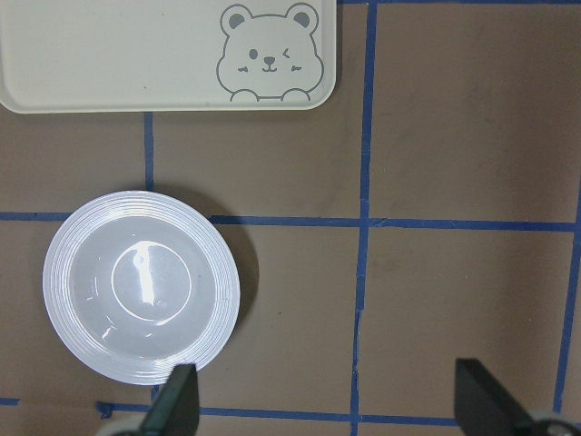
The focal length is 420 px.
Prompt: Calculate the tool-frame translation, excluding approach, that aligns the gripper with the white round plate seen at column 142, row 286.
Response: left: 0.190 m, down: 0.060 m

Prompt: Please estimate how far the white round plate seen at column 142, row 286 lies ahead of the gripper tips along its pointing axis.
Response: 0.332 m

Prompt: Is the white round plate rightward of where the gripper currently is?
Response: nope

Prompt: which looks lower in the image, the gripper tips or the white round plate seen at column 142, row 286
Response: the gripper tips

